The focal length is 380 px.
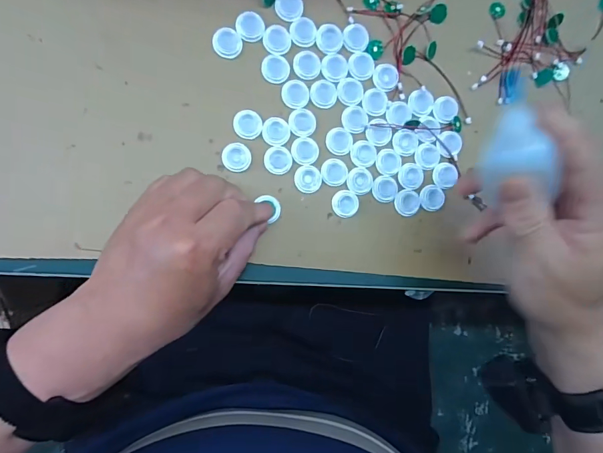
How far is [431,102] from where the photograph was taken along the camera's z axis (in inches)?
13.49

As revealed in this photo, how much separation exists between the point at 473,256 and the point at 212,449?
0.966 feet

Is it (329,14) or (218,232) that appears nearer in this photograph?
(218,232)

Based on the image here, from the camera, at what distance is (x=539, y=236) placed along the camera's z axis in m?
0.220

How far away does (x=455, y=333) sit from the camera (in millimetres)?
1074

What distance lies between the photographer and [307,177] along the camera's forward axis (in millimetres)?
324

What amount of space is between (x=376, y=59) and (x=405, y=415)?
1.360 feet

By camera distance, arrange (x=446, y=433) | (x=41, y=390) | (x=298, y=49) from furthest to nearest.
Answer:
(x=446, y=433) → (x=298, y=49) → (x=41, y=390)

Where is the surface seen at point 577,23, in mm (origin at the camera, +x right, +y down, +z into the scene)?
(258, -187, 369)

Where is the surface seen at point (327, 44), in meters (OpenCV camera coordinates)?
(0.022, -0.150, 0.335)

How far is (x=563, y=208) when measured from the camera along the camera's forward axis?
22.9 centimetres

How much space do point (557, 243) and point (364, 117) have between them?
182 millimetres

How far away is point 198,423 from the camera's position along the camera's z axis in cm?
33.1

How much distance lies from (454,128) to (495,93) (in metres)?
0.051

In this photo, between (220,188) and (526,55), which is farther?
(526,55)

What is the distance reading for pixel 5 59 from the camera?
30.6 centimetres

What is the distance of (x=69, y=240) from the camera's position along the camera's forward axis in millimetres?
295

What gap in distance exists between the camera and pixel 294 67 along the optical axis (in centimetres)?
33.0

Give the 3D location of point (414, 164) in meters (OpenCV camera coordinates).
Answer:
(0.099, -0.053, 0.337)

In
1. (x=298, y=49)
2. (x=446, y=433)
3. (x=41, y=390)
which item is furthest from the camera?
(x=446, y=433)

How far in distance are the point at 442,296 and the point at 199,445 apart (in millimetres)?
905

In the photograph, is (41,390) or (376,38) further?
(376,38)

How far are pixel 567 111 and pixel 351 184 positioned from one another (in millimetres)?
217
